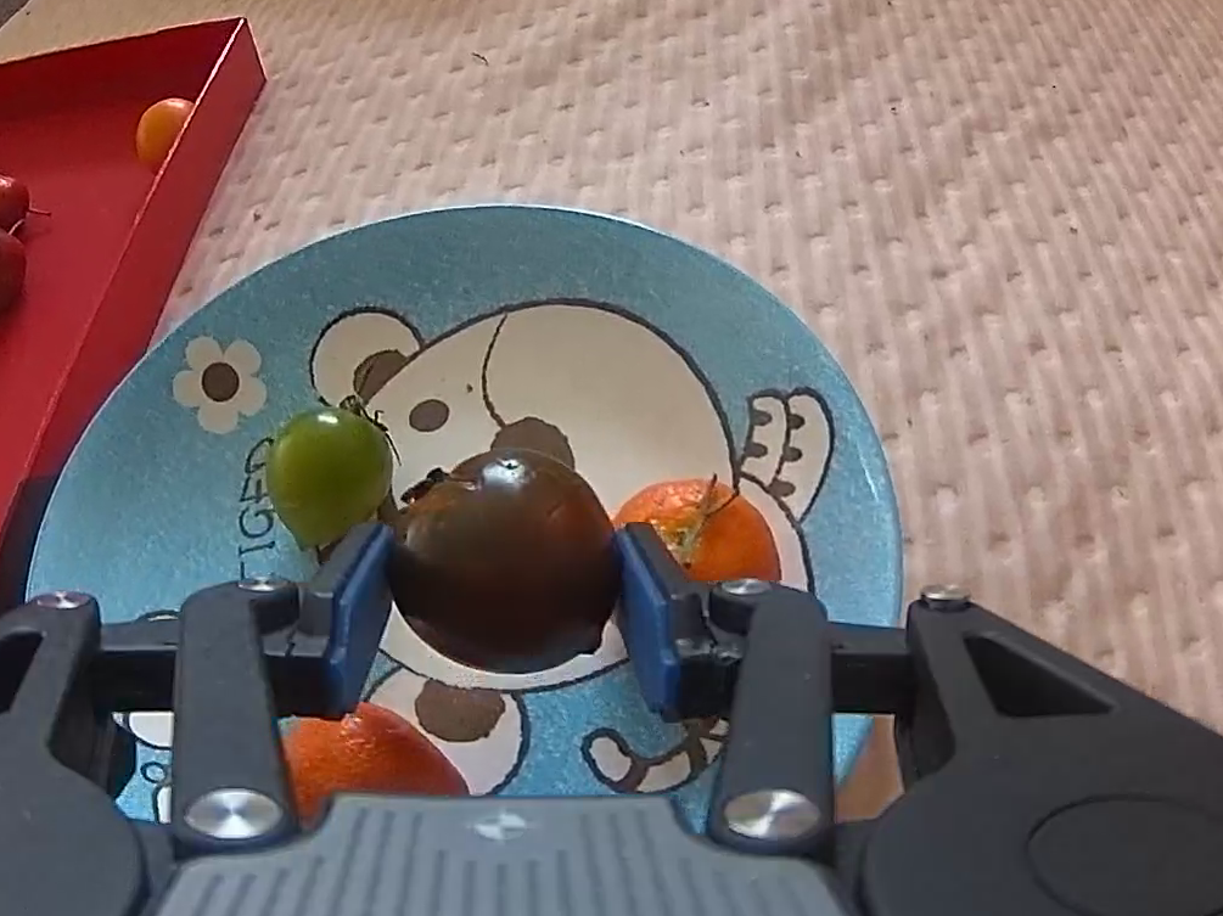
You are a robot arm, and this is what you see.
Q1. is the green tomato at (332, 460) closer to the camera than the dark brown-green tomato at (501, 558) or farther? one word please
A1. Farther.

Q2. With fingers that open to 0.02 metres, is the dark brown-green tomato at (501, 558) narrow enough for the gripper to close around it? True or false?
A2. False.

Q3. Considering only horizontal position, should the green tomato at (332, 460) be moved right or left to be centred in the frame?
A3. Right.

